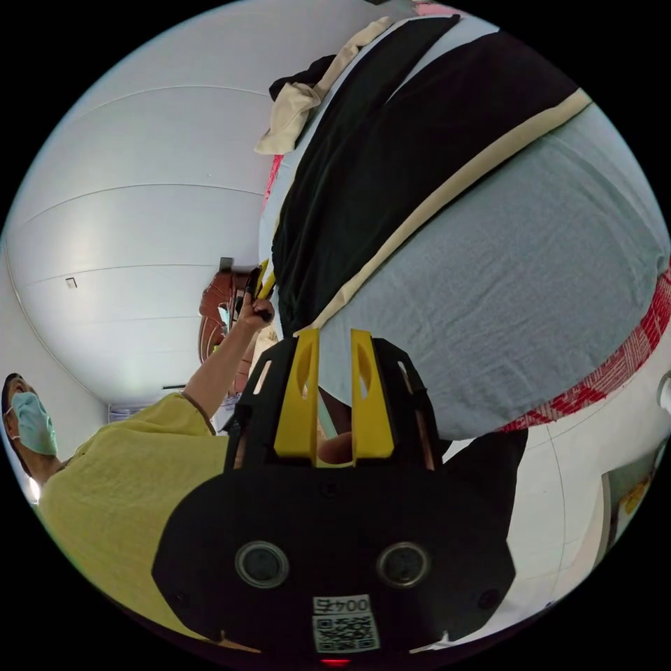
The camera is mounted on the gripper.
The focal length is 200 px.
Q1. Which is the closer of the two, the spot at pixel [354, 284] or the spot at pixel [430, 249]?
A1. the spot at pixel [430, 249]

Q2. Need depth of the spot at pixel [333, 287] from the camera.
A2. 32.5 cm

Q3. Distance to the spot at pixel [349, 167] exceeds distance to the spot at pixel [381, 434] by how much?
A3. 16.3 cm

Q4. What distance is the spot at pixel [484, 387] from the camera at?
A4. 14.8 cm

